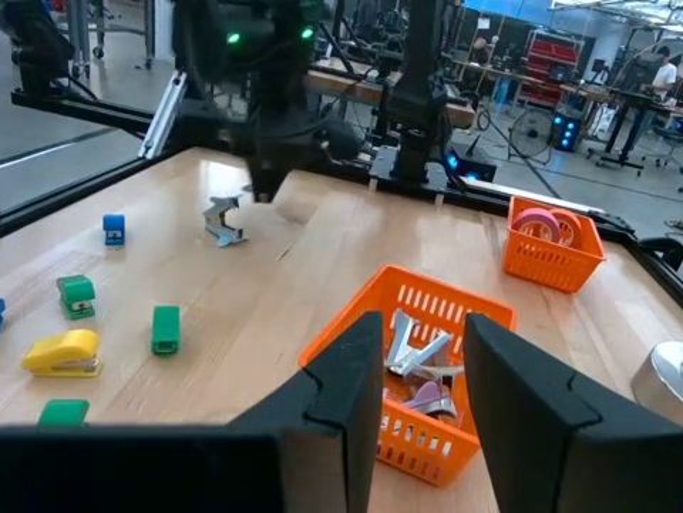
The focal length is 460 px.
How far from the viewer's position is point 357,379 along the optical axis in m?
0.070

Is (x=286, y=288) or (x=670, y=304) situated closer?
(x=286, y=288)

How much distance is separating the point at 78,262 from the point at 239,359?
181 millimetres

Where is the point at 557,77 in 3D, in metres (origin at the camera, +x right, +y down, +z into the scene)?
(1.771, -1.469, 3.608)

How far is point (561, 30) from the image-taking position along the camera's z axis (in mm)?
3497

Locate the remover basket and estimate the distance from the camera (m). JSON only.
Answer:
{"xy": [409, 362], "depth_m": 0.340}

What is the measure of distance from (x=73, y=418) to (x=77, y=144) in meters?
2.961

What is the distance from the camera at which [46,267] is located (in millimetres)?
398

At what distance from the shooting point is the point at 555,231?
55.7cm

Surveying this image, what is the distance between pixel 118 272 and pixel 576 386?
40.7cm

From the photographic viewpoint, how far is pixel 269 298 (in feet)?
1.341

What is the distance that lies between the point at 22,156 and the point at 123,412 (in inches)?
102.51

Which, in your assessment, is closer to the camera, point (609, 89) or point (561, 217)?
point (561, 217)

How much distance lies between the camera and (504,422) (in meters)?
0.076

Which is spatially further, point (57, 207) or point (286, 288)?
point (57, 207)

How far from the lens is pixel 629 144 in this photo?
12.353 ft

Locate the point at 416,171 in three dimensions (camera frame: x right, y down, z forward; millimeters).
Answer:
(120, -135, 727)

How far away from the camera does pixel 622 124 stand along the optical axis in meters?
3.797
